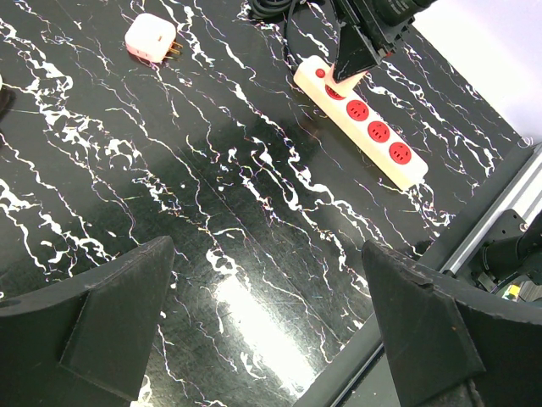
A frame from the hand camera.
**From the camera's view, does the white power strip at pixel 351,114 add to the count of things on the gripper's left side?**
No

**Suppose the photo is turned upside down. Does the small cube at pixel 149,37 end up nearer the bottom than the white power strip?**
Yes

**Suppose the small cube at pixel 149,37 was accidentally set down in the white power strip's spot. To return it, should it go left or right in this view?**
Left

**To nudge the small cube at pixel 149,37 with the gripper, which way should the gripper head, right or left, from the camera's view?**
Left

